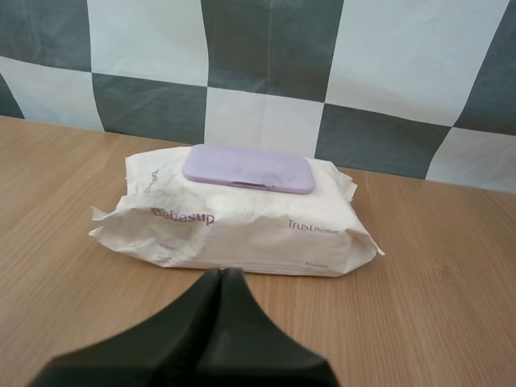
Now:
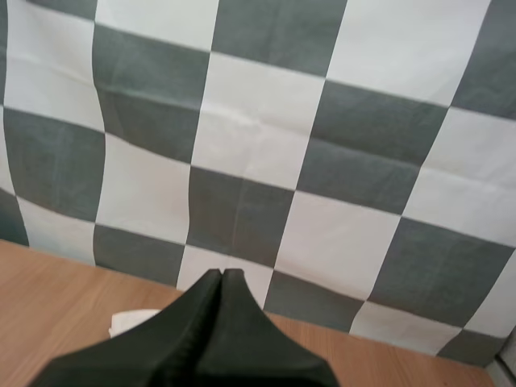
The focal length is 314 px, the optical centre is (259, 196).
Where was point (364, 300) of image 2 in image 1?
[450, 126]
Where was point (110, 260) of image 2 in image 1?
[120, 120]
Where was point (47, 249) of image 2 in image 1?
[45, 121]
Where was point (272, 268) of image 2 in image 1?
[323, 102]
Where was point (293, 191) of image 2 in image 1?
out of view
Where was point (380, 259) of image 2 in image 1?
[479, 55]
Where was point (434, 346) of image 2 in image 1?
out of view
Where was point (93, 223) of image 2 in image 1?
[90, 73]
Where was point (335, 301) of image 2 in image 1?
[409, 135]
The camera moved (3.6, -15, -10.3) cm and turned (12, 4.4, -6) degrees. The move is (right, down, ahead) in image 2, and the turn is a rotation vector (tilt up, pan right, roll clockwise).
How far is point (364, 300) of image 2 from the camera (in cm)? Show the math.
Match in image 1: (450, 126)
Lens distortion: small
With the camera's turn undone = (450, 126) rotated by (-12, -4.4, 6) degrees = (418, 212)
Shift in y = 212 - 300 = -88 px
Pixels from centre = 212 - 196 = 16 px
Depth = (focal length · move down - pixels from centre · move ahead) / shift = (314 · (-15) - 16 · (-10.3)) / (-88) = (-4710 - (-164.8)) / (-88) = -4545.2 / (-88) = 51.6 cm
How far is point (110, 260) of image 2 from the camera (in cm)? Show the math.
Match in image 1: (120, 120)
Lens distortion: small
With the camera's turn undone = (120, 120) rotated by (-12, -4.4, 6) degrees = (101, 170)
Shift in y = 170 - 260 = -90 px
Pixels from centre = 170 - 196 = -26 px
Depth = (focal length · move down - pixels from centre · move ahead) / shift = (314 · (-15) - (-26) · (-10.3)) / (-90) = (-4710 - 267.8) / (-90) = -4977.8 / (-90) = 55.3 cm
